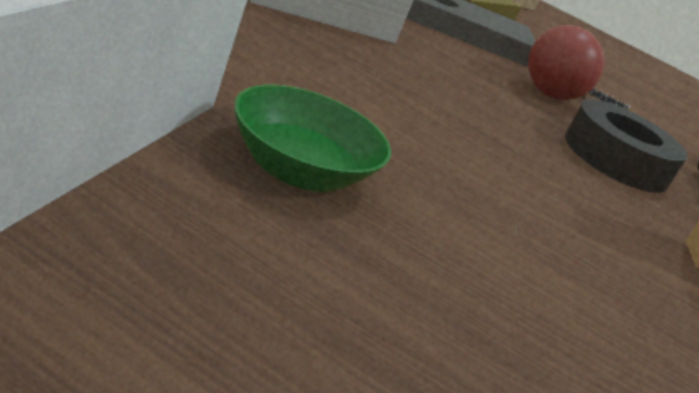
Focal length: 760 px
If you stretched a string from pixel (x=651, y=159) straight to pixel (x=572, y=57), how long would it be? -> 83mm
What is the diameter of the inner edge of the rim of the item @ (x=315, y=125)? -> 52mm
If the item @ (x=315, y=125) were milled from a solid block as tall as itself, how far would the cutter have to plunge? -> 11mm
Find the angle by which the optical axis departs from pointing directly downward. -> 61 degrees
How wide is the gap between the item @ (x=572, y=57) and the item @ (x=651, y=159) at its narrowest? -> 20mm
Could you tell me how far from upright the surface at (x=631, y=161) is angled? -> 0 degrees
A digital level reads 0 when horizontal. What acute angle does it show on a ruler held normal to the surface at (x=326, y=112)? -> 31 degrees
